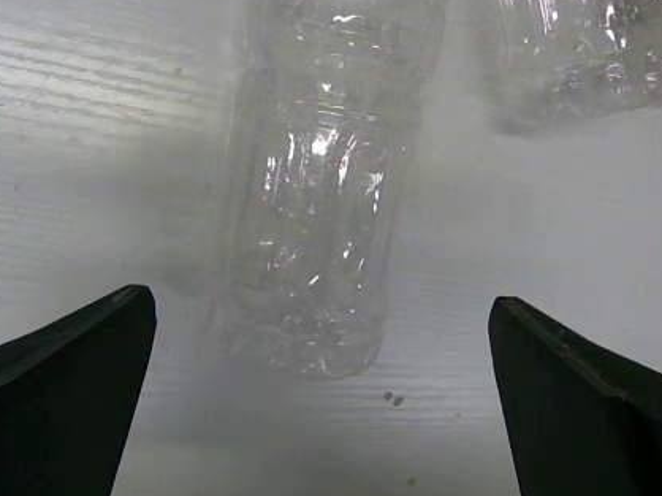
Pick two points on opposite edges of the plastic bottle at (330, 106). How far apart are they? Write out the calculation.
Physical size ≈ 7.0 cm
Edge pixels: (240, 90), (417, 123)
Apparent size = √((417 − 240)² + (123 − 90)²) = 180 px
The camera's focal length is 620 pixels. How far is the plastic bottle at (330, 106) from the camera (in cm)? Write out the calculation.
Depth = focal length × physical size / apparent size = 620 × 7.0 / 180 = 24.1 cm
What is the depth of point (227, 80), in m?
0.22
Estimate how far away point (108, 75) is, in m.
0.21
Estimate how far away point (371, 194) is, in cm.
24.4
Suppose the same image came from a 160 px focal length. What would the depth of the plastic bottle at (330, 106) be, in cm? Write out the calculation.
Depth = focal length × physical size / apparent size = 160 × 7.0 / 180 = 6.2 cm
